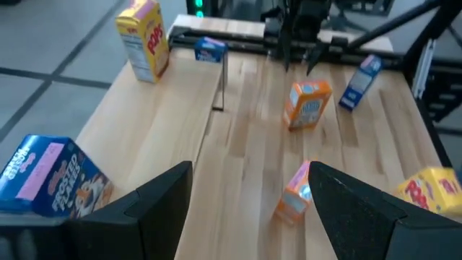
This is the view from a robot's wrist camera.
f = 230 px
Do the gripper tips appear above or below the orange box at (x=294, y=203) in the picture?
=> In the picture, the gripper tips are above the orange box at (x=294, y=203).
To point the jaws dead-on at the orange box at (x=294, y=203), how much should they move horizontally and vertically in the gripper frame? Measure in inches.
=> In the gripper's own frame, pointing the fingers straight at the orange box at (x=294, y=203) calls for a shift of 3.4 inches to the right and 7.0 inches down.
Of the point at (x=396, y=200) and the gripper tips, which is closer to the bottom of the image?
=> The point at (x=396, y=200) is nearer the bottom of the image than the gripper tips.
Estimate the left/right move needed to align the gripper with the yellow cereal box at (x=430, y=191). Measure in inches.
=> Estimate: 12.3 inches to the right.
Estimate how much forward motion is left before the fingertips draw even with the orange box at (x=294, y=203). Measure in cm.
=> It's 21.5 centimeters.
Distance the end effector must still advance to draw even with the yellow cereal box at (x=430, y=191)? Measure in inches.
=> The yellow cereal box at (x=430, y=191) is 8.9 inches ahead.
